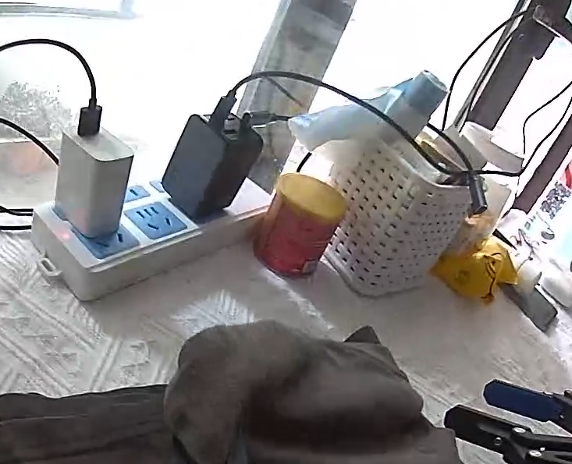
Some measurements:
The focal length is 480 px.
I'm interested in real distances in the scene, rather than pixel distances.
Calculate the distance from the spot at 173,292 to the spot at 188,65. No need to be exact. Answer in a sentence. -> The distance from the spot at 173,292 to the spot at 188,65 is 9 inches.
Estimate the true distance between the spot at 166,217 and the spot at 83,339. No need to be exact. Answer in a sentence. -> As the crow flies, the spot at 166,217 to the spot at 83,339 is 4 inches.
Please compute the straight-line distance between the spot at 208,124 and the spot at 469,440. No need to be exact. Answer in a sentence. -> distance from the spot at 208,124 to the spot at 469,440 is roughly 10 inches
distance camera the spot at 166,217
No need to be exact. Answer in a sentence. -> The depth of the spot at 166,217 is 13 inches.
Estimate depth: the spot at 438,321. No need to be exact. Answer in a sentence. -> The depth at the spot at 438,321 is 16 inches.
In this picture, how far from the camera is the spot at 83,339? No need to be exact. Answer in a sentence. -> The depth at the spot at 83,339 is 10 inches.
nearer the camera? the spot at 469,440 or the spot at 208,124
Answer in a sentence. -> Of the spot at 469,440 and the spot at 208,124, nearest the camera position is the spot at 469,440.
